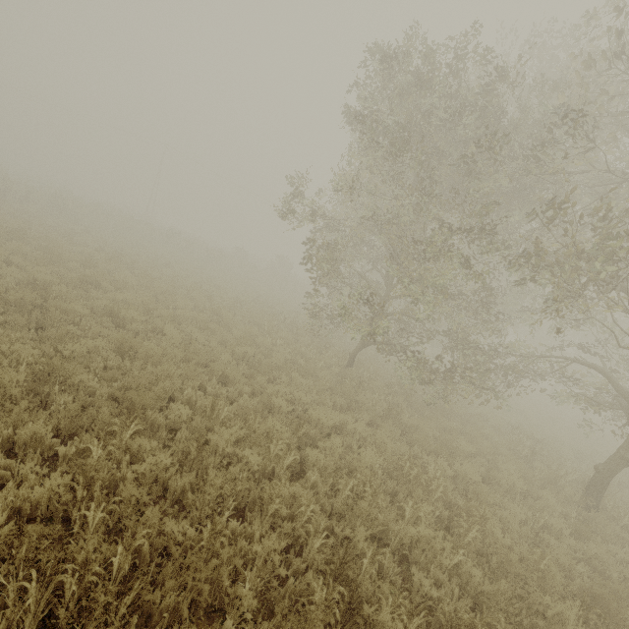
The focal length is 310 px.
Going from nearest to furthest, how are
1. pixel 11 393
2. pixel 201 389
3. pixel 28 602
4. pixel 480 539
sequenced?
pixel 28 602 → pixel 11 393 → pixel 480 539 → pixel 201 389

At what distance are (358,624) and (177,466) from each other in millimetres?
3133

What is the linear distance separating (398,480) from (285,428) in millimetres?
2608

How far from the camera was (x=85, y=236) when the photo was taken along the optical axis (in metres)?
19.0

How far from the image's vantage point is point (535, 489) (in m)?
8.77

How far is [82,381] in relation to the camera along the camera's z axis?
18.8ft

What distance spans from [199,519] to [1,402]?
3.47m

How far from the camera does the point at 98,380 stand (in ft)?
21.4

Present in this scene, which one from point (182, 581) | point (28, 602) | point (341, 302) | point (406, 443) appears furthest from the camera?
point (341, 302)

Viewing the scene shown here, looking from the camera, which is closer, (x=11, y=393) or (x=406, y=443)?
(x=11, y=393)

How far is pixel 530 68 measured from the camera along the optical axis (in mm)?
15625

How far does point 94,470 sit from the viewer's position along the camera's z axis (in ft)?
13.6

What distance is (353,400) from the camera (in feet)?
32.2

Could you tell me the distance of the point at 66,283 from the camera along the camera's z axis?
1044cm

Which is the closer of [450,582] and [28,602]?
[28,602]

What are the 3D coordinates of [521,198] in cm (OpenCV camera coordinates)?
(701, -395, 1066)

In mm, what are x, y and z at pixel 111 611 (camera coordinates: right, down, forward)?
(-1759, 2577, 2727)

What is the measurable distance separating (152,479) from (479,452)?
941 centimetres

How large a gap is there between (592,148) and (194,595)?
10.2 meters

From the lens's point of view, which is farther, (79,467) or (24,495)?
(79,467)

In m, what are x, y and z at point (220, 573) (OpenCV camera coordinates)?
(-1.01, 2.80, 3.40)

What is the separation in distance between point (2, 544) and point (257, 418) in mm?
3835

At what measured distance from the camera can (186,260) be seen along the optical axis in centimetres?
2462
